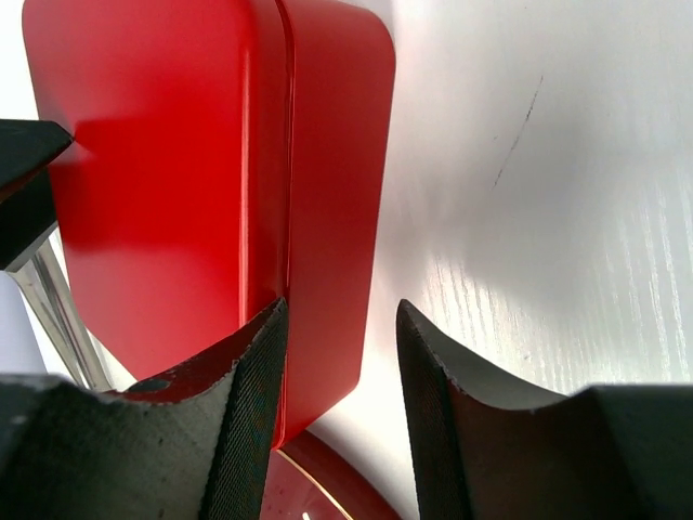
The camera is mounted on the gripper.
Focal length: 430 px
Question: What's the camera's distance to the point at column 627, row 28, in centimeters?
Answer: approximately 11 cm

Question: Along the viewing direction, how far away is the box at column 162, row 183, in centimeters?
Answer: approximately 16 cm

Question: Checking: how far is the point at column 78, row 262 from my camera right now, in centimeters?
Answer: approximately 24 cm

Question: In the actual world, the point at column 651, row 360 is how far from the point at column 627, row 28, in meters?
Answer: approximately 0.10 m

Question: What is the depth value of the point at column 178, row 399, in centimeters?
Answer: approximately 6 cm

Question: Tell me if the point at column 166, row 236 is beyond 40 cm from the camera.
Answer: no

